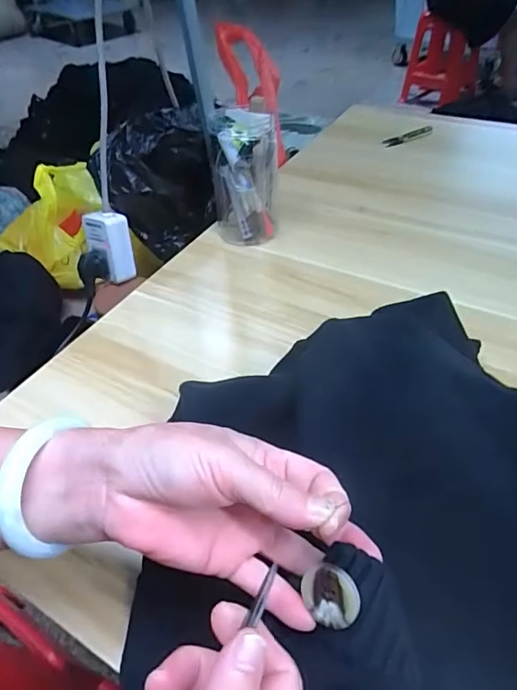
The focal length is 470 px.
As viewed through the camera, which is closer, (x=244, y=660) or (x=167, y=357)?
(x=244, y=660)

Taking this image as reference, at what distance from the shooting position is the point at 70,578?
13.28 inches

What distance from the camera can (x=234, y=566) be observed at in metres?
0.224

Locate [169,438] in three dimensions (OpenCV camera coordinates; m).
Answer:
(-0.039, 0.041, 0.208)

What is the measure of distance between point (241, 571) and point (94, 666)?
0.890 m

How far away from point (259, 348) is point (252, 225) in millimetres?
205

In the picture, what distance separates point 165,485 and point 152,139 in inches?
20.91

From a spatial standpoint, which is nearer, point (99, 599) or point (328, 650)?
point (328, 650)

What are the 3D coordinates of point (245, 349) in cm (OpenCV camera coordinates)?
(-1.4, 0.5, 50.6)

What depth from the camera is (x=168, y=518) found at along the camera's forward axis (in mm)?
211

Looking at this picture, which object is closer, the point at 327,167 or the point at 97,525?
the point at 97,525

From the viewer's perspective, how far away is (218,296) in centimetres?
56.5

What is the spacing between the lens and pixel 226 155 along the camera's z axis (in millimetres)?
574

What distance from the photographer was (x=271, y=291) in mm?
560

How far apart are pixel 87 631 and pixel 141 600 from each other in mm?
40

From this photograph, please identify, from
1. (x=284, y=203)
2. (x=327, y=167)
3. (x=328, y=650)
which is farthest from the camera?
(x=327, y=167)

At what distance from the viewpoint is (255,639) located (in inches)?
6.82

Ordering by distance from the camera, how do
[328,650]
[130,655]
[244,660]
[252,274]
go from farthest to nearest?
[252,274] → [130,655] → [328,650] → [244,660]

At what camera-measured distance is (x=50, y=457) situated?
0.761ft

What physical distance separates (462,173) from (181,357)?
537 millimetres

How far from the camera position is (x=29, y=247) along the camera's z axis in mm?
831

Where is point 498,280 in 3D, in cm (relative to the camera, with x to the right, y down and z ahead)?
(28.1, -7.6, 55.5)

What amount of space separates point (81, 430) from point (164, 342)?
284mm
